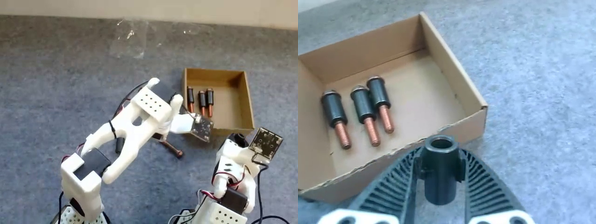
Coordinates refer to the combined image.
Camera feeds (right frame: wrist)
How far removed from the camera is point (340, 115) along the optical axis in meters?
0.218

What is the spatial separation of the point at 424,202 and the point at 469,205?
0.112 meters

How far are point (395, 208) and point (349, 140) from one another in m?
0.155

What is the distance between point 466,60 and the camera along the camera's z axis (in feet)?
0.879

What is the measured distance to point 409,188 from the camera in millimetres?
92

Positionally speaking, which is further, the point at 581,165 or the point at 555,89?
the point at 555,89

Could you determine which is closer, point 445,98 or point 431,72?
point 445,98

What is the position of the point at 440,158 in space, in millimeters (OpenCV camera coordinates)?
(-7, 25, 113)

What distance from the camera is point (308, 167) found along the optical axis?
0.545ft

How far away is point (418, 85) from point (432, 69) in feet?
0.096

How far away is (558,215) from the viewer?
0.169 metres

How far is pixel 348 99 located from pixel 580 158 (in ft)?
0.828

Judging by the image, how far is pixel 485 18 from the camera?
1.022 ft

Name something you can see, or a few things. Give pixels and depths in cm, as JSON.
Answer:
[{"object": "black sleeve", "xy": [439, 182], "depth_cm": 11.9}, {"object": "cardboard box", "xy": [454, 83], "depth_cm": 22.5}]

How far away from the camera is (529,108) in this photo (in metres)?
0.224

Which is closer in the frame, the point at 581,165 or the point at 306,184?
the point at 306,184

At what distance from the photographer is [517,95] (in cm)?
23.3

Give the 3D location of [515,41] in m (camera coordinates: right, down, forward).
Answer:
(0.084, -0.094, 0.280)
